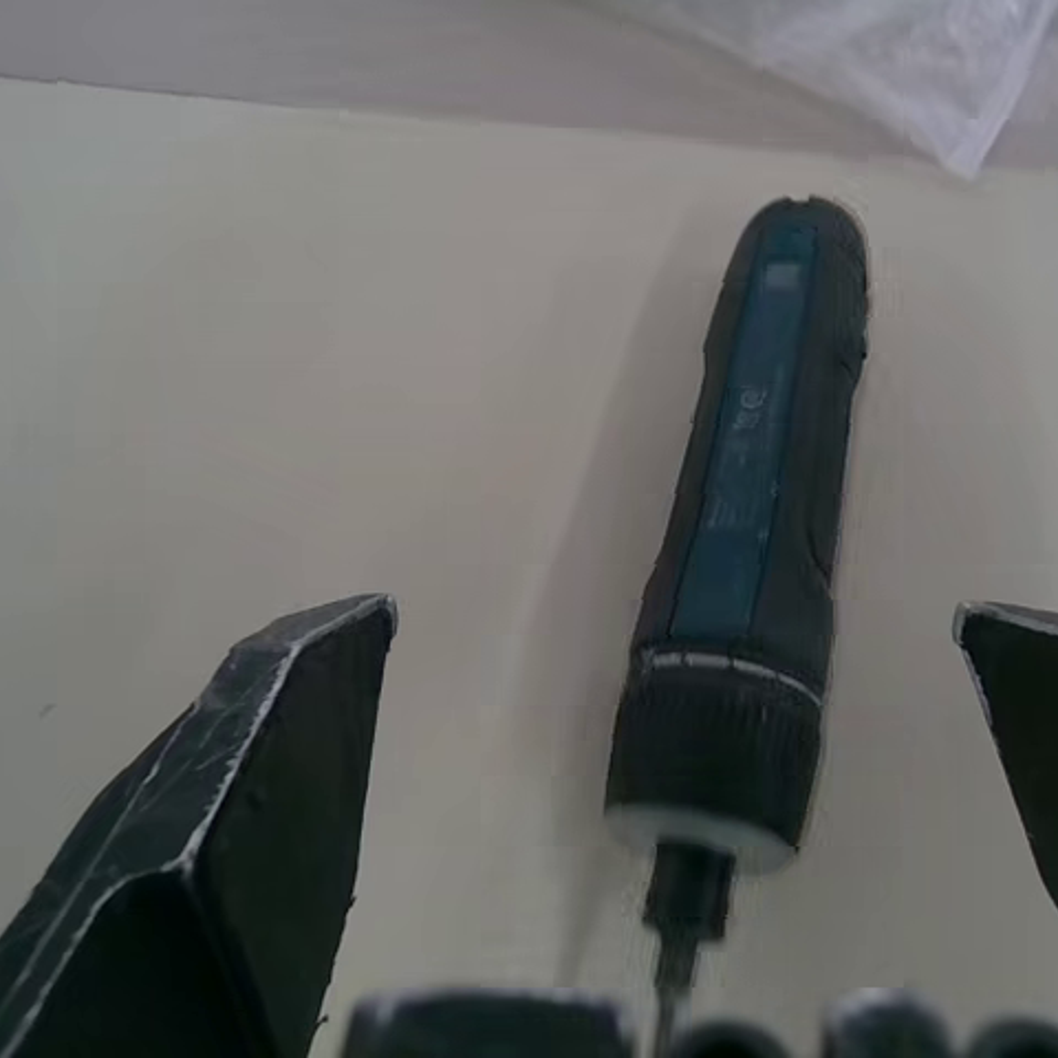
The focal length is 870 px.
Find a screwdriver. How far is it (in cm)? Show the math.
Pixel: (754, 530)
Edges: (653, 571), (833, 604)
Apparent size = √((833 − 653)² + (604 − 571)²) = 183 px
Actual size ≈ 3.5 cm
Distance from the camera = focal length × actual size / apparent size = 870 × 3.5 / 183 = 16.6 cm
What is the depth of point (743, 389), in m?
0.191
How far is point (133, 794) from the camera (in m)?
0.060
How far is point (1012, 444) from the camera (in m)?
0.224
